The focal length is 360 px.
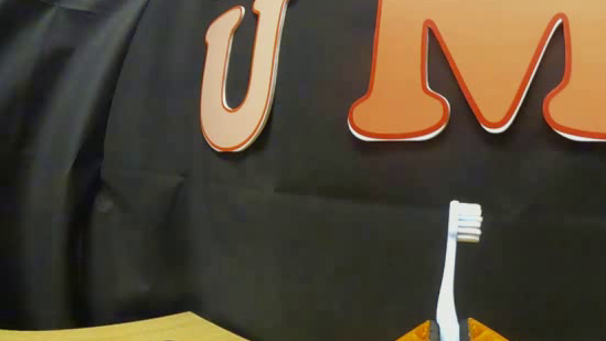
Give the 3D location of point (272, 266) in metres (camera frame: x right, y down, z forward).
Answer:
(-0.056, 0.163, 0.529)

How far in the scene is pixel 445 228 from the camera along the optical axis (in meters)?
0.332

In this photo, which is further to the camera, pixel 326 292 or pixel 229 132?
pixel 229 132

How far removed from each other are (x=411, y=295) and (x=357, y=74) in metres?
0.295

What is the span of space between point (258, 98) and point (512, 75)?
362 millimetres

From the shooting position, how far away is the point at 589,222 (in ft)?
0.757

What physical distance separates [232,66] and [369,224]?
0.407m

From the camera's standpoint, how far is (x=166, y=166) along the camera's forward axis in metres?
0.768

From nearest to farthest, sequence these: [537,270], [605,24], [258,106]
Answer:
[605,24]
[537,270]
[258,106]

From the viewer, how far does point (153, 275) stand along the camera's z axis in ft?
2.446

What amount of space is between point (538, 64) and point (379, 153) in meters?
0.197

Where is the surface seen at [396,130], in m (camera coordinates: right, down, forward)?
(0.097, -0.047, 0.358)

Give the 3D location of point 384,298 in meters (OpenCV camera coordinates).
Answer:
(0.088, 0.175, 0.393)

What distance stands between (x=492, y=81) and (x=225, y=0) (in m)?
0.613

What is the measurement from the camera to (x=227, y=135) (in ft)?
1.940

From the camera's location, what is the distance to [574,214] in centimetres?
24.1

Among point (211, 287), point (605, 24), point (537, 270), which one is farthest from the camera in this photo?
point (211, 287)

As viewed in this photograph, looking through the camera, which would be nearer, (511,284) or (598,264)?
(598,264)

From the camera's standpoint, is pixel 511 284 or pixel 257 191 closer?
pixel 511 284

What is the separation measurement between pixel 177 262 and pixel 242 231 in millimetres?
295

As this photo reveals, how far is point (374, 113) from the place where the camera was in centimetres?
37.7

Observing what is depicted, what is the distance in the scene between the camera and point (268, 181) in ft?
1.684

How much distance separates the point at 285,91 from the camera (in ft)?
1.581
